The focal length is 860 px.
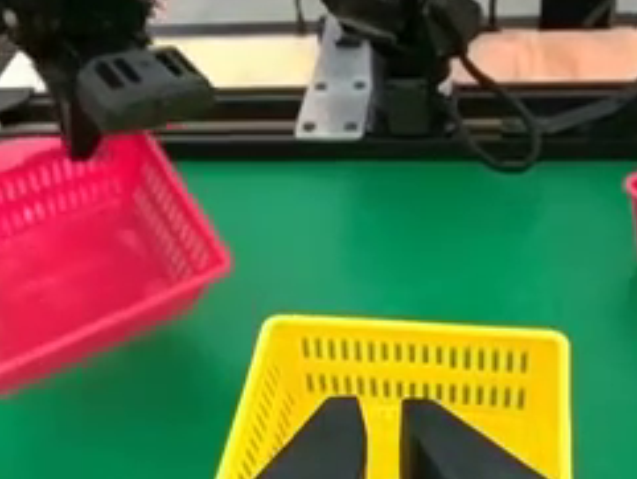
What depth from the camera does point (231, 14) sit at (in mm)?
2667

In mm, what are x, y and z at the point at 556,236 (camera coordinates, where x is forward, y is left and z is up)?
(549, -151, 1)

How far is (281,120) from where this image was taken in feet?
2.208

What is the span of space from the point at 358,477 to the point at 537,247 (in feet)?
1.586

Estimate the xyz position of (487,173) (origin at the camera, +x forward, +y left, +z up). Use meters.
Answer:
(0.607, -0.118, 0.045)

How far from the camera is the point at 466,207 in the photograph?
1.908ft

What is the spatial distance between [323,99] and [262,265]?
6.50 inches

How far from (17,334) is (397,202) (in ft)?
0.868

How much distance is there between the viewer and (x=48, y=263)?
513 millimetres

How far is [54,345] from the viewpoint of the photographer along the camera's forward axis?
1.372 ft

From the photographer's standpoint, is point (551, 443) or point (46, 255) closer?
point (551, 443)

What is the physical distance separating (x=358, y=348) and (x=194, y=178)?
0.825 ft

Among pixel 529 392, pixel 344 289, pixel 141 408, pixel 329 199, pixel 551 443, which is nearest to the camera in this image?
pixel 551 443

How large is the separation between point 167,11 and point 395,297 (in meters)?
2.368

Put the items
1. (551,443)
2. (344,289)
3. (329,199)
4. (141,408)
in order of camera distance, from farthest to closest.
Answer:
(329,199), (344,289), (141,408), (551,443)

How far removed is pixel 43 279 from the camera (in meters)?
0.502

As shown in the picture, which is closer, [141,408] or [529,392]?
[529,392]

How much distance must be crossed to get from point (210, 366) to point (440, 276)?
0.152 meters

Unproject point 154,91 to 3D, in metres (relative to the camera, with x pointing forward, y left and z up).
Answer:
(0.377, 0.072, 0.064)

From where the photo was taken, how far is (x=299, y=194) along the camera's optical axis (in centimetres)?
61.2

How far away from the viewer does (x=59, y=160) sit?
52.1cm

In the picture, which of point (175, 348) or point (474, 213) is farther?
point (474, 213)

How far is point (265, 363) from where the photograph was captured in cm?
42.5
